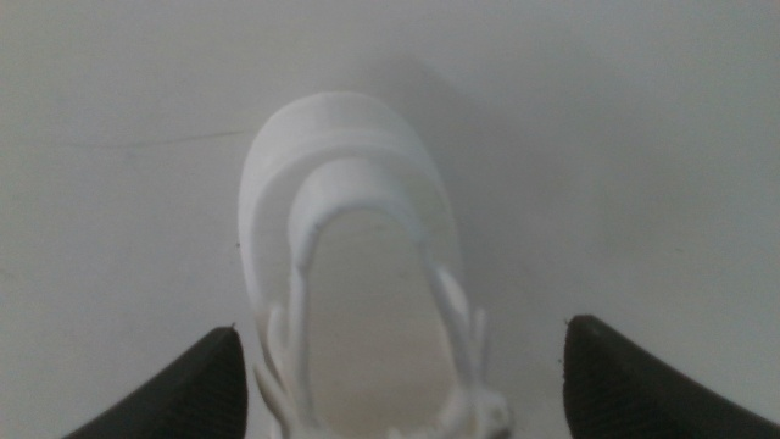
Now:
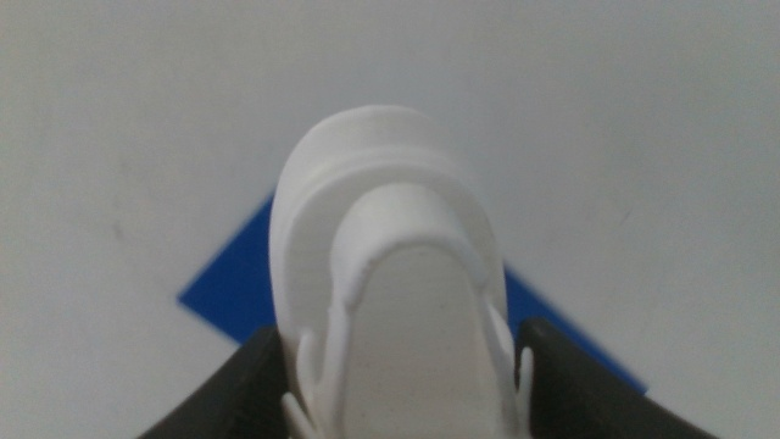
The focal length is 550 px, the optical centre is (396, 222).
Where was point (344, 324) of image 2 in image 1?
moved
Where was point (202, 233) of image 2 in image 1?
out of view
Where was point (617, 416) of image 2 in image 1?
on the gripper
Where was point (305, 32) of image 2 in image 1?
out of view
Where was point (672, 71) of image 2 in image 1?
out of view
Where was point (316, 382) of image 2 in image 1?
moved
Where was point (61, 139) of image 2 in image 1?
out of view
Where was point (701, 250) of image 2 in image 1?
out of view
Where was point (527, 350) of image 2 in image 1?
on the gripper
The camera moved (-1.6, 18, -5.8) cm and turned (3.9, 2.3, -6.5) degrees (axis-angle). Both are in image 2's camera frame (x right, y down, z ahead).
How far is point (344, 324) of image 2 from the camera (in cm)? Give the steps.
Same point in image 1: it moved, so can't triangulate
Depth ≈ 11.9 cm
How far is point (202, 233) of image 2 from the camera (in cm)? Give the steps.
Same point in image 1: out of view, so can't triangulate
Depth ≈ 22.0 cm
